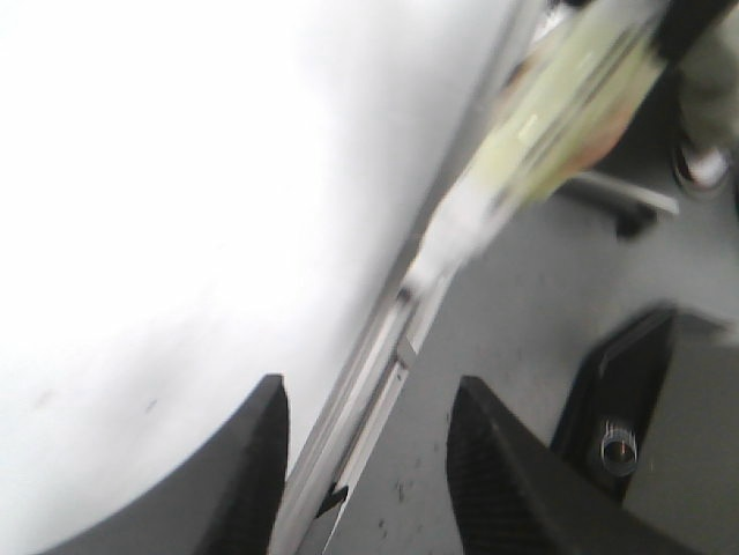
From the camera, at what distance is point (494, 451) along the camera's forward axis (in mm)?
85

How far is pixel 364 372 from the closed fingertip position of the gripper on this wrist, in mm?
137

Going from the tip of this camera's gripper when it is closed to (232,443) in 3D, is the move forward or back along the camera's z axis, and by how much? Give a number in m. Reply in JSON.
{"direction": "back", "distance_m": 0.032}

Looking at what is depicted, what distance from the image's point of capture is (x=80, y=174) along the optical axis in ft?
0.589

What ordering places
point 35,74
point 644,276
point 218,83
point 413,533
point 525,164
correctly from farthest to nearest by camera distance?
1. point 644,276
2. point 413,533
3. point 218,83
4. point 35,74
5. point 525,164

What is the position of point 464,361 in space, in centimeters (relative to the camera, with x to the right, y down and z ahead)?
(17.8, 20.1, 107.5)

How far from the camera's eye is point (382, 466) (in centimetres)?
103.7

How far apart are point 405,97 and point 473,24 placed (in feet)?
0.178

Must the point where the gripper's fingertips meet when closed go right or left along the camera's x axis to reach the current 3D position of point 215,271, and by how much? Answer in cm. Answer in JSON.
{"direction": "left", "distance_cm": 5.6}

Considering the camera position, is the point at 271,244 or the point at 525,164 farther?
the point at 271,244

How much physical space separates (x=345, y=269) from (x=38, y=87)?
0.127 metres

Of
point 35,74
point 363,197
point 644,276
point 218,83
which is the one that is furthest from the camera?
point 644,276

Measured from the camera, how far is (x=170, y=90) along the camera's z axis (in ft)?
0.630

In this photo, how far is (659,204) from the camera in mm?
1037

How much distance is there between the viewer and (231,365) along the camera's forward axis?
0.712 feet

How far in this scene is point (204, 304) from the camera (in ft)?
0.681

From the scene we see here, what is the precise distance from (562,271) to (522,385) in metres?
0.235

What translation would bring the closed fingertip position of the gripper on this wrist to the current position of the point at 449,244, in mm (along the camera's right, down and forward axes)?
(19, -35, 20)

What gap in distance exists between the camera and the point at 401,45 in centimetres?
24.6

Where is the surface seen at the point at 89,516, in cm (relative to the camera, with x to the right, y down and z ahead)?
(-9.4, 8.8, 19.3)

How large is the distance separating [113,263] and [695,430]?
746mm

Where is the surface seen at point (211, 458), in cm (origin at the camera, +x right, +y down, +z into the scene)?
(-2.2, 2.8, 8.0)

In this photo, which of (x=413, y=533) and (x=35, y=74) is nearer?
(x=35, y=74)

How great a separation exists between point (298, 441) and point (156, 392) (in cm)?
6.7

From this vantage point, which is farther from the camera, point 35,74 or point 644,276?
point 644,276

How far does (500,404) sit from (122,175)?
0.473 feet

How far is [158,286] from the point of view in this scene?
0.197 metres
